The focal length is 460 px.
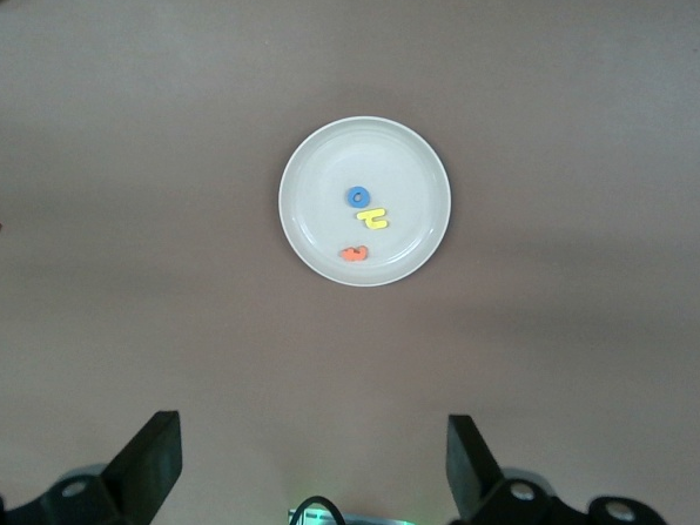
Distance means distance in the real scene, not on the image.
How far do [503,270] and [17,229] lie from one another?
2.075 ft

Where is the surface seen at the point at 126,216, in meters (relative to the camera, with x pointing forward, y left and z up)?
(0.577, 0.286, 0.059)

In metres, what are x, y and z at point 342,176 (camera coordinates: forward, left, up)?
(0.539, 0.009, 0.102)

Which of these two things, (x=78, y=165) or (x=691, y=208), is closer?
(x=691, y=208)

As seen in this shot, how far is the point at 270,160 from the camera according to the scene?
1.781ft

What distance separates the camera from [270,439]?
0.659m

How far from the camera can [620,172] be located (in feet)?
1.696

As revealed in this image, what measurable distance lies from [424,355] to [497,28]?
39.7 cm

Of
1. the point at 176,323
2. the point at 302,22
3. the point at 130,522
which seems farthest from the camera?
the point at 176,323

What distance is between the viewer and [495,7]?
47.8 centimetres

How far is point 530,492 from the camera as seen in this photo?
103 mm

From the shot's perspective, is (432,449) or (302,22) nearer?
(302,22)

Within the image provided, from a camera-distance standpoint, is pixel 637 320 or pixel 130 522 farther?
pixel 637 320

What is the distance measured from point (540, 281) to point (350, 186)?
0.262 metres

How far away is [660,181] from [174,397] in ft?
2.251

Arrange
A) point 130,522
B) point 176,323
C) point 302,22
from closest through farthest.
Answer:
1. point 130,522
2. point 302,22
3. point 176,323

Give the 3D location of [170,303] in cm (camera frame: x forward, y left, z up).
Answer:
(60.8, 24.1, -5.5)

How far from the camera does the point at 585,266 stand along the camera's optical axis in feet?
1.810

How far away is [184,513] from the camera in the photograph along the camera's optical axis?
712 mm

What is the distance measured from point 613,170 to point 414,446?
441 mm

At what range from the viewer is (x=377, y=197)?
1.786 feet

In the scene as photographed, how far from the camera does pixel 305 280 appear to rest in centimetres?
58.4

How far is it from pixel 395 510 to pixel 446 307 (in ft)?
1.093
